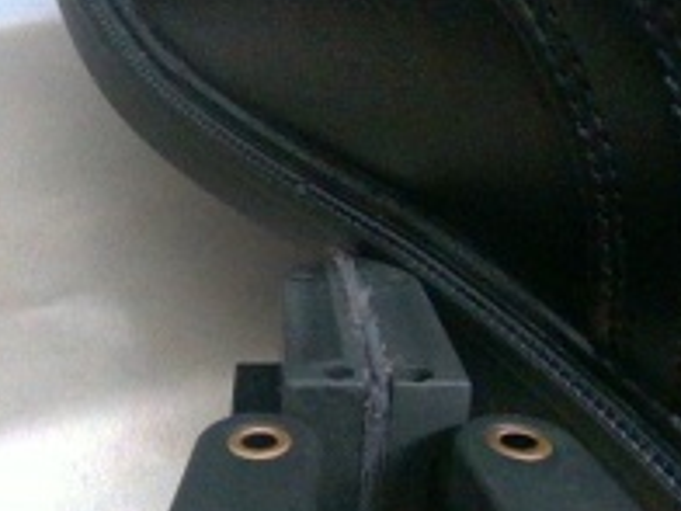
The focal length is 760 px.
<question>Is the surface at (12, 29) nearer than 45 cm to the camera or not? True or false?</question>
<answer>True.</answer>
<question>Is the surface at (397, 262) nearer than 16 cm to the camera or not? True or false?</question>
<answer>True.</answer>
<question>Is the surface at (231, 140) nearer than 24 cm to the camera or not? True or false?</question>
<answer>True.</answer>
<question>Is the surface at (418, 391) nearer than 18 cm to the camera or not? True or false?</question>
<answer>True.</answer>
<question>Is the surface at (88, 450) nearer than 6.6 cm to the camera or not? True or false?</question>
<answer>False.</answer>
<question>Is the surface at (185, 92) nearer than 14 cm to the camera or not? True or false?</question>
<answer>True.</answer>
